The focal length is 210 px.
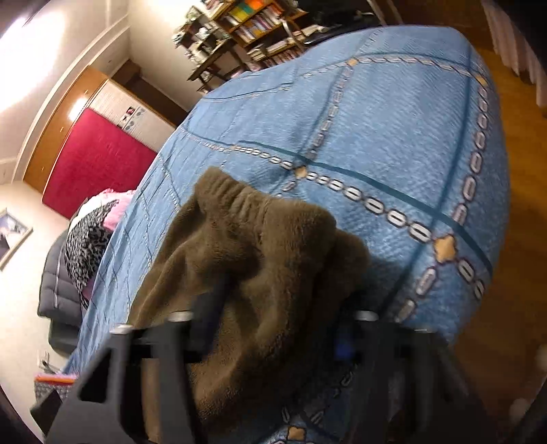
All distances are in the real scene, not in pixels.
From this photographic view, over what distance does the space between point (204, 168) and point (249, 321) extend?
30.3cm

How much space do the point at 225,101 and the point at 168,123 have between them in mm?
3701

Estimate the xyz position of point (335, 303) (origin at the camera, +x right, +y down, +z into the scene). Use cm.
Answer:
(2.9, 3.6, 8.6)

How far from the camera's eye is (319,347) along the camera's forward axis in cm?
8.8

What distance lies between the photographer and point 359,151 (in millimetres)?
127

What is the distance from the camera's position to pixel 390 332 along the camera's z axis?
6.4cm

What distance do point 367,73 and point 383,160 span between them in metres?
0.097

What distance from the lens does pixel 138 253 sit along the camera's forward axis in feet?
1.432

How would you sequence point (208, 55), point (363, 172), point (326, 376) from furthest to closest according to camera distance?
point (208, 55) > point (363, 172) > point (326, 376)

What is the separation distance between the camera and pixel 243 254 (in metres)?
0.109

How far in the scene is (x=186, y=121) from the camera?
62.2 centimetres

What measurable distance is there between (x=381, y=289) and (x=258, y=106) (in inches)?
12.64

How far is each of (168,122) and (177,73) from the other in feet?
3.852

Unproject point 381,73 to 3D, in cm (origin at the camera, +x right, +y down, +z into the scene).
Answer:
(9.3, -12.6, 12.4)

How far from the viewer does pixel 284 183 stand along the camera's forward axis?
16.6 cm

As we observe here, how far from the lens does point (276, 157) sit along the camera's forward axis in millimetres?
186

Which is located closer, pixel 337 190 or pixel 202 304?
pixel 202 304

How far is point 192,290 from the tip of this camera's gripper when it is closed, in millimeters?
55

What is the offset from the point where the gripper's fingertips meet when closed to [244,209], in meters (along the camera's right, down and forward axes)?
(-0.016, -0.044, -0.016)

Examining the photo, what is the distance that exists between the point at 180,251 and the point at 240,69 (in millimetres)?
3067

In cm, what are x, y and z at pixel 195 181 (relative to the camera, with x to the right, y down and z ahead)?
(-13.3, -7.3, 34.7)

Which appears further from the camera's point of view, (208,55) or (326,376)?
(208,55)

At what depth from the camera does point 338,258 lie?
87 millimetres

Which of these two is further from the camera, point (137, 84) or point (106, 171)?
point (137, 84)

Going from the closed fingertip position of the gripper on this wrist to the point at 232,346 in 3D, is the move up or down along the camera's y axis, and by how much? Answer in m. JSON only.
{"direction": "down", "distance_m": 0.027}

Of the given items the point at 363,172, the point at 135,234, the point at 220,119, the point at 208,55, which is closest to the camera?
the point at 363,172

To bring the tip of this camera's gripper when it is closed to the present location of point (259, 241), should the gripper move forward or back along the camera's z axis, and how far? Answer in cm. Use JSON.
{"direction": "back", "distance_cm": 2.7}
